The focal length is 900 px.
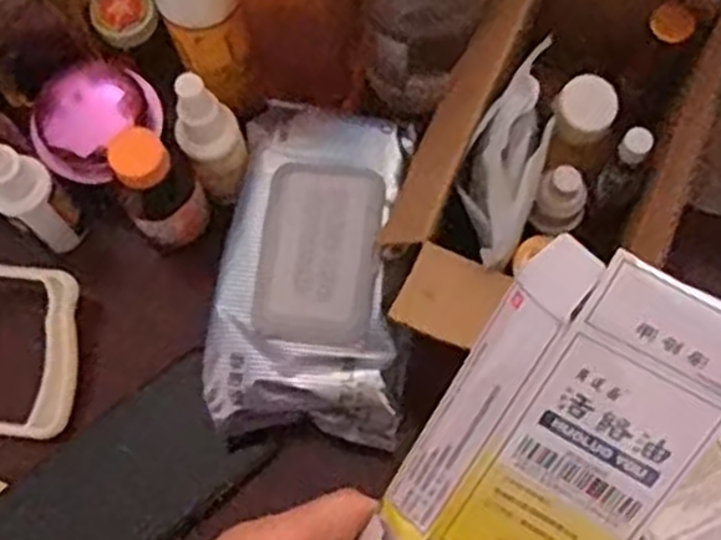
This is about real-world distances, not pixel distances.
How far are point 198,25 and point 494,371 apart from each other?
0.920ft

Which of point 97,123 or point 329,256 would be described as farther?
point 97,123

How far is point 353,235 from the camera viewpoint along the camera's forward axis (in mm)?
483

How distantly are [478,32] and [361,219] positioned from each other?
12.0 centimetres

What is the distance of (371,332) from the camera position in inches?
18.68

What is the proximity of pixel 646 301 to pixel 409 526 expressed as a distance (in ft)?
0.400

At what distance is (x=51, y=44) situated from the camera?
1.856 feet

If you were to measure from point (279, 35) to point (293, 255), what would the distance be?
0.127 m

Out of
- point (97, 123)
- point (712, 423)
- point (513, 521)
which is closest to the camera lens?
point (712, 423)

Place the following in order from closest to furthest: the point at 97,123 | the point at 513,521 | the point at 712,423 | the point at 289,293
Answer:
1. the point at 712,423
2. the point at 513,521
3. the point at 289,293
4. the point at 97,123

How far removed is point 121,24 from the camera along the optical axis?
1.872ft

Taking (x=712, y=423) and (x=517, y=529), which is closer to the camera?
(x=712, y=423)

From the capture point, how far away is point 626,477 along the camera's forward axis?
0.285m

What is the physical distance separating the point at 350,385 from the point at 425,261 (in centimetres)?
8.3

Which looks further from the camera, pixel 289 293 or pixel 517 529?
pixel 289 293

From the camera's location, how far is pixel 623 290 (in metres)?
0.265

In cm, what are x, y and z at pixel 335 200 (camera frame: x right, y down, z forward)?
(-1.3, -3.6, 48.9)

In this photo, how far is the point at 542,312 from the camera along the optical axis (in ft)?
0.906

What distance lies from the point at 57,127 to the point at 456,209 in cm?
23.7

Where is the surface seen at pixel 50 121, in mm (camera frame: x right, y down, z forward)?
(-177, -84, 528)

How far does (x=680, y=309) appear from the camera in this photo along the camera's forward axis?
0.861 ft

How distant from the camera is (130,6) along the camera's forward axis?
572 millimetres

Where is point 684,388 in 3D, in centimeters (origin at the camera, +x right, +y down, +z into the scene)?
(9.8, 3.6, 26.8)
